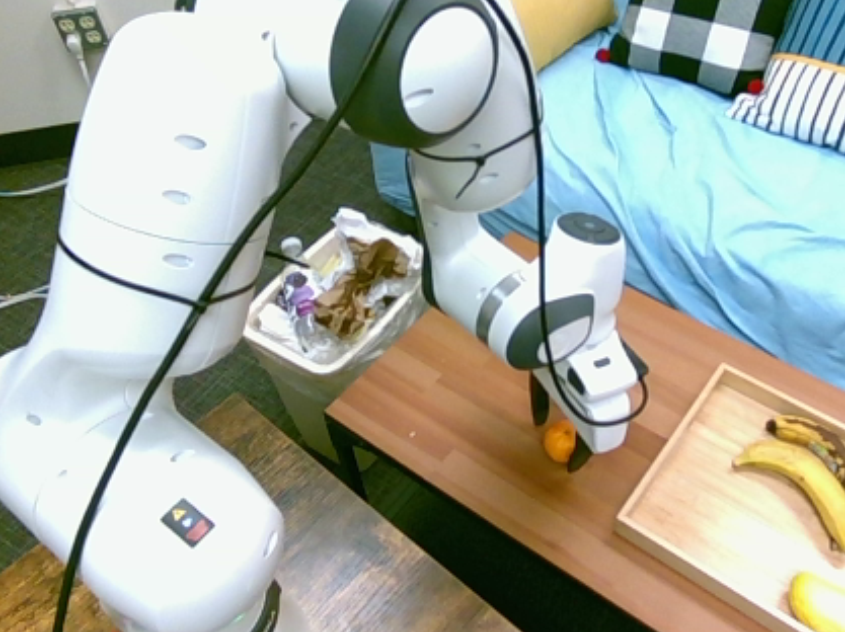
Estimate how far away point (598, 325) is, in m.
0.842
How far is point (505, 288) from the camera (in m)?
0.817
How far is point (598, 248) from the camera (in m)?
0.821
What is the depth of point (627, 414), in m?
0.918
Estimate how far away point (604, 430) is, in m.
0.913
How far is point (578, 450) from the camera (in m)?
1.004
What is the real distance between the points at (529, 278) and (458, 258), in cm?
7.5
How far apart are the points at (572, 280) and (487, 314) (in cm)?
9.2
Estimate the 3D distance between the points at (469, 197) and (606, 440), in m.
0.411
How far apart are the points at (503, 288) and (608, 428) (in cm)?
21.9
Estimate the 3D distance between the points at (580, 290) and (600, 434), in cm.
19.2
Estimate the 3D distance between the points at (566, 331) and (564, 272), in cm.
6.1
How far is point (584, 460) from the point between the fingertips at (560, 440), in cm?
5.2
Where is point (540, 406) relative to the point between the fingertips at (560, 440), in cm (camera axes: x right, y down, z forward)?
-2.7, -4.5, 0.0
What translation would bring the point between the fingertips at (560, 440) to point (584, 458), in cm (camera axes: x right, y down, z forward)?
2.7, 1.5, -4.5
